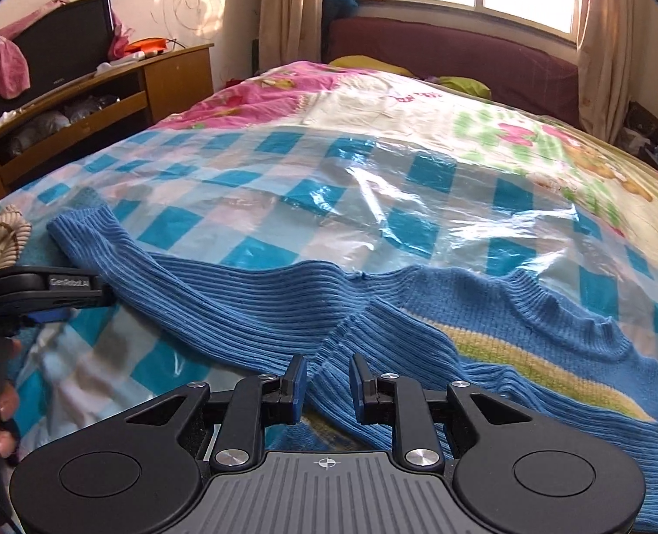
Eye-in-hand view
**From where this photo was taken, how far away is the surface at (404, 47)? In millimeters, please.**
1606mm or so.

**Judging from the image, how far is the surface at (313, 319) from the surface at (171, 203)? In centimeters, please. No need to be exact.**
22cm or so.

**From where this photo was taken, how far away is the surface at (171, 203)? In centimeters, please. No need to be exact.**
I'd say 33cm.

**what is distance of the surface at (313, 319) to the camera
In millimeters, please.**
Its depth is about 220mm.

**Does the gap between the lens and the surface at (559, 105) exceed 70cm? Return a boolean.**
True

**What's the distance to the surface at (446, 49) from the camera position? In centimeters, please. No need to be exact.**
150cm.

